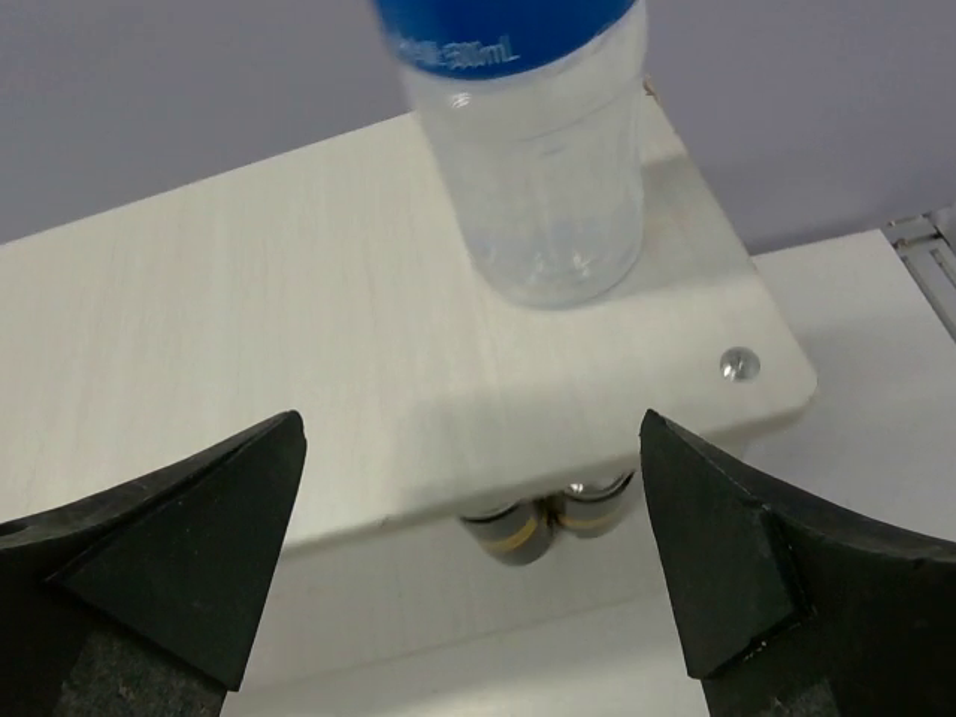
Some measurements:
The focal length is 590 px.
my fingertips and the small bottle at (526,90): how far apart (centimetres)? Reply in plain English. Distance from the claw tips to the small bottle at (526,90) is estimated at 8.3cm.
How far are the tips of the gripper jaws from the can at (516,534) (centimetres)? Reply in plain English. The distance from the fingertips to the can at (516,534) is 22.4cm.
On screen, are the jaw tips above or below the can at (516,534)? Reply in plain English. In the frame, the jaw tips are above the can at (516,534).
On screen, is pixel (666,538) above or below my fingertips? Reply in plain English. In the image, pixel (666,538) is below the fingertips.
